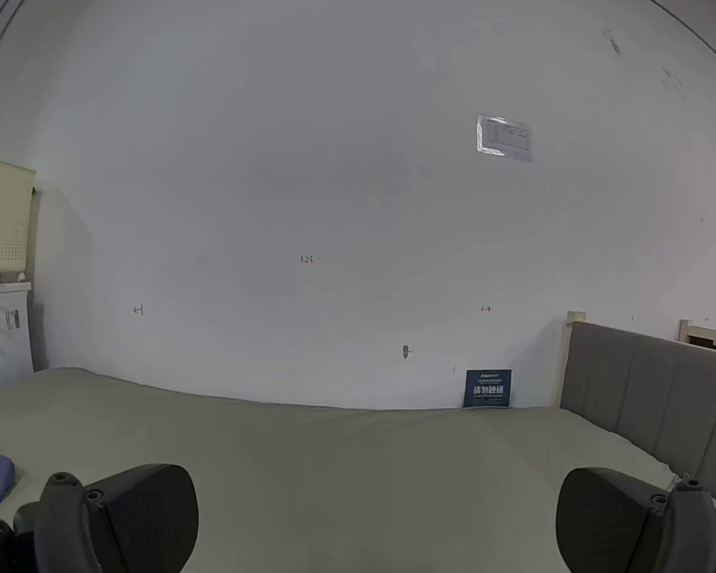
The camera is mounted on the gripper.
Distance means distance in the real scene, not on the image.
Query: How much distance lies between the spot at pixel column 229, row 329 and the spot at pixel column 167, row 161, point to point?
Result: 65.9 cm
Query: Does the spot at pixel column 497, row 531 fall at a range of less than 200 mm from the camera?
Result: No
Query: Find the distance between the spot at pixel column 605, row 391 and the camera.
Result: 71.8 cm
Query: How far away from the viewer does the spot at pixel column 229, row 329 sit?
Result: 103.0 cm
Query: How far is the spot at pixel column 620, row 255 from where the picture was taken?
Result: 105.3 cm
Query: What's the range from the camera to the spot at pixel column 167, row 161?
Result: 101.3 cm
